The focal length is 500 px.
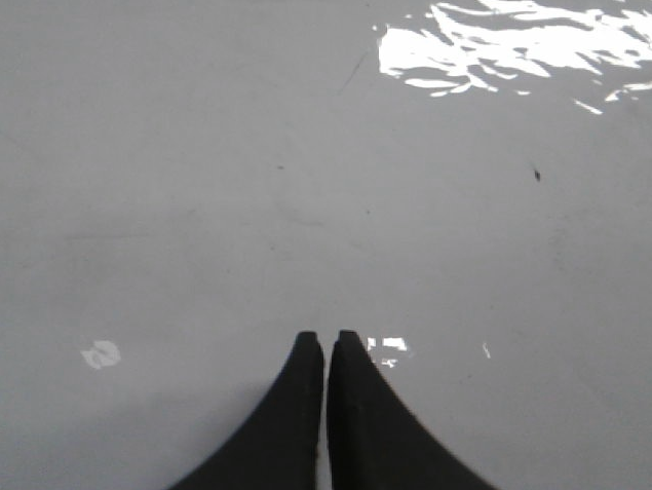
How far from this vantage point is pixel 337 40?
0.162 metres

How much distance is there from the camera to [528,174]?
0.512 ft

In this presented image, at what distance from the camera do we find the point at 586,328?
152mm

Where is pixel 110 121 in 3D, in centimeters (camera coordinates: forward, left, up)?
(16.2, 6.9, 4.0)

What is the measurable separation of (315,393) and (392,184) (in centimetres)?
8.5

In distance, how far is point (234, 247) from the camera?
0.158m

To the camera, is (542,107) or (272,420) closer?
(272,420)

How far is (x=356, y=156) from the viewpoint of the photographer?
159mm

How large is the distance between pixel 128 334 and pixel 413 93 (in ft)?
0.379

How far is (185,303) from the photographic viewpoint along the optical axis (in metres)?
0.156

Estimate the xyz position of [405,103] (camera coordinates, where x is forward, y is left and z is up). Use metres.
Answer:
(0.160, -0.025, 0.045)

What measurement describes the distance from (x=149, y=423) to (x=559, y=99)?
0.525ft

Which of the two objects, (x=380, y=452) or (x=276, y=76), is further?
(x=276, y=76)

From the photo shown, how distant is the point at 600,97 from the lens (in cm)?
15.8

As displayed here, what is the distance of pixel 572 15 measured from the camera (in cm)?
16.3

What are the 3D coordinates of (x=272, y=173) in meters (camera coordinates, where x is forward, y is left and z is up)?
(0.160, 0.017, 0.023)

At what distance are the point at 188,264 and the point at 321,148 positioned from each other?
0.181ft

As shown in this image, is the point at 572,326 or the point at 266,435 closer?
the point at 266,435

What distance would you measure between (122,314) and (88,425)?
3.3 centimetres

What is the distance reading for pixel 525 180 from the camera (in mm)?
156

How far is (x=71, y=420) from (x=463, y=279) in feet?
0.408
